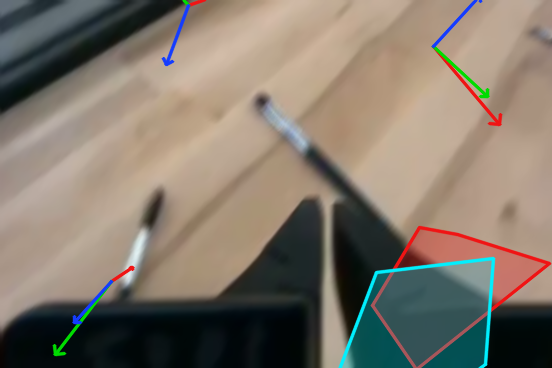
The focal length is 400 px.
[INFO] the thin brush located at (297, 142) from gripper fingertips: 15.1 centimetres
